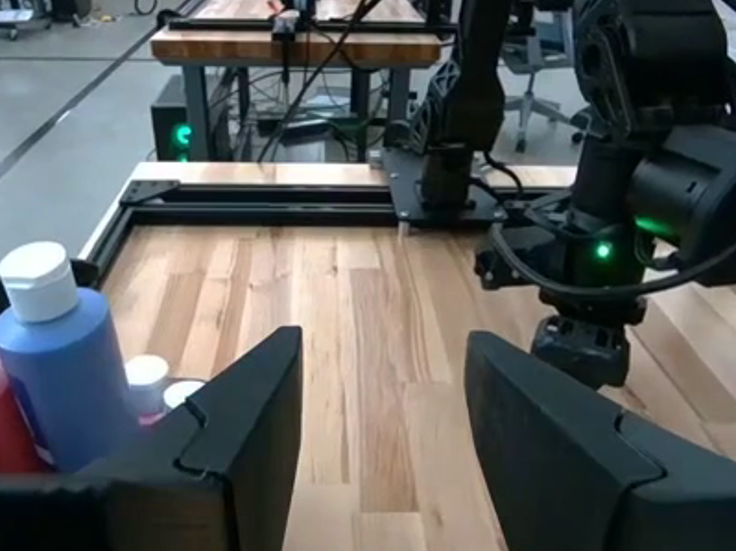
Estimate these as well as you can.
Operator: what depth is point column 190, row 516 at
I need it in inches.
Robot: approximately 1.9 in
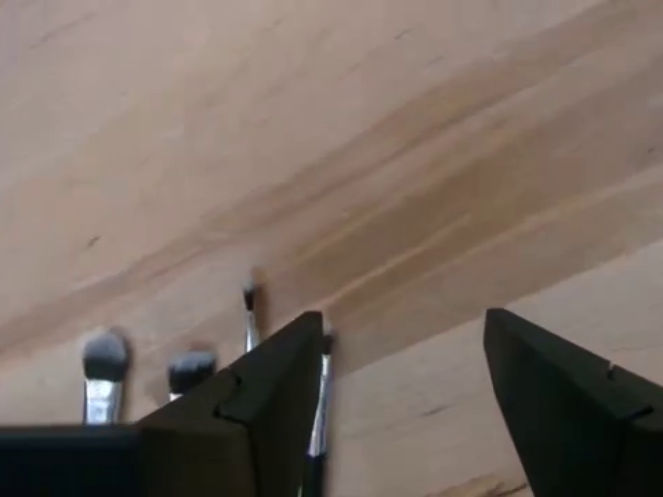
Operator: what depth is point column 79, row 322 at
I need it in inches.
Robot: approximately 5.5 in
